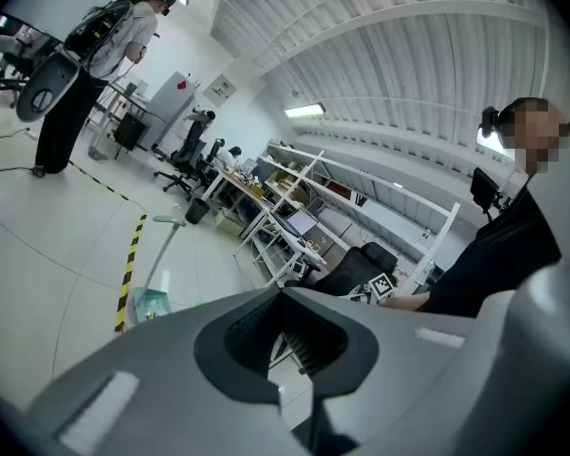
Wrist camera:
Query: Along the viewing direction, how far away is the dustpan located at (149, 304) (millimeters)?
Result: 635 millimeters
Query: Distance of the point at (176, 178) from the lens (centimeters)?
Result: 190.6 centimeters
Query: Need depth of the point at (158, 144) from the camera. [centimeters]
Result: 225.8 centimeters
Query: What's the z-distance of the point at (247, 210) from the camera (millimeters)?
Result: 3489 millimeters
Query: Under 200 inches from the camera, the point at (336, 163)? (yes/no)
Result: yes
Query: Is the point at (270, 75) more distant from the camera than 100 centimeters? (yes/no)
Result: yes
